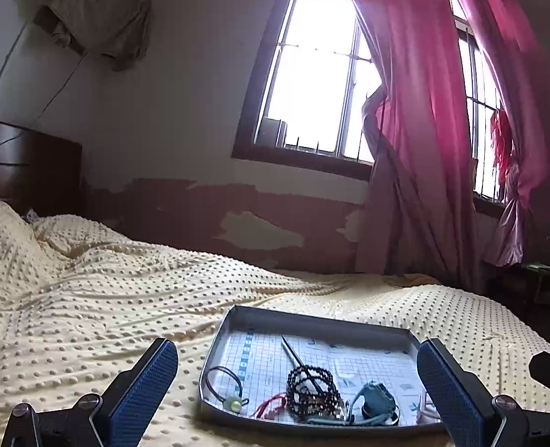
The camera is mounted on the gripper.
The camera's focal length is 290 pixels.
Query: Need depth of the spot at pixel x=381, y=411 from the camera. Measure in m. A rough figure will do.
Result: The spot at pixel x=381, y=411 sits about 0.27 m away.
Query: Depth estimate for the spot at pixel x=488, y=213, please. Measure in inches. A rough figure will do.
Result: The depth is 48 in.
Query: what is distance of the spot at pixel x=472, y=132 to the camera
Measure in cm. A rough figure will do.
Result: Close to 132 cm.
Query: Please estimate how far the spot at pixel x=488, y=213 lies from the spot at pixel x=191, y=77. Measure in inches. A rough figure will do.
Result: Looks like 67 in.
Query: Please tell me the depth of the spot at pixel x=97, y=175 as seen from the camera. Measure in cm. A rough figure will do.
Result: I'd estimate 129 cm.
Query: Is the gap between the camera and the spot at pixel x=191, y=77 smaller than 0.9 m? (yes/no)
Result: no
